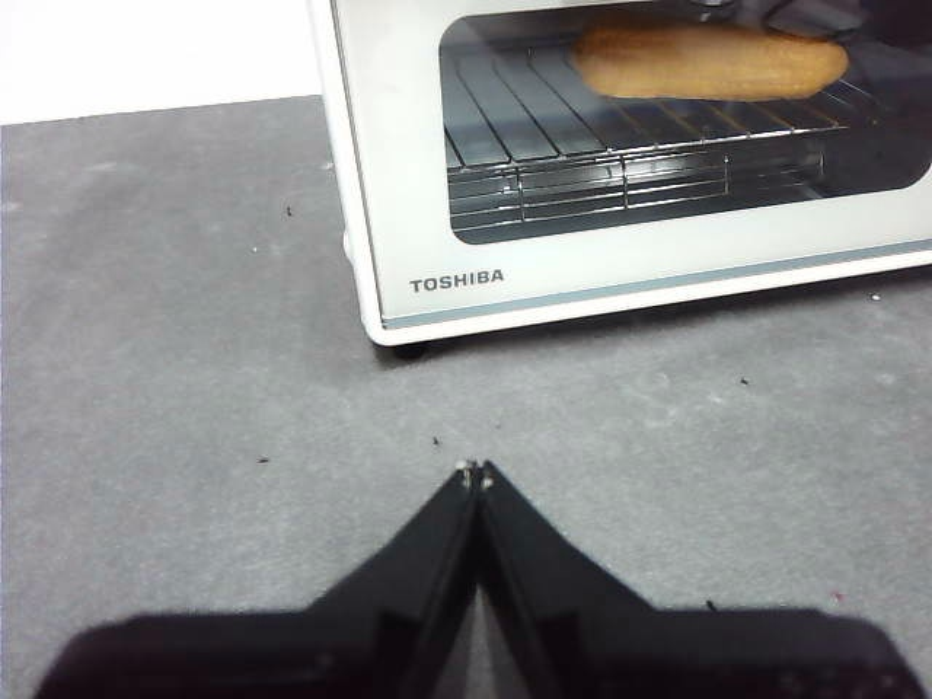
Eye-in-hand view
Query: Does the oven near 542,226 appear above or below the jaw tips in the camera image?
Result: In the camera image, the oven near 542,226 is above the jaw tips.
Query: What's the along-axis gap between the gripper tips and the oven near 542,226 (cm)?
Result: That'd be 17.3 cm.
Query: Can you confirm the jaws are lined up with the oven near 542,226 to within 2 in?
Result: yes
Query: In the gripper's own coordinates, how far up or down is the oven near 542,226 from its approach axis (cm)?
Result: The gripper should go 2.3 cm up.
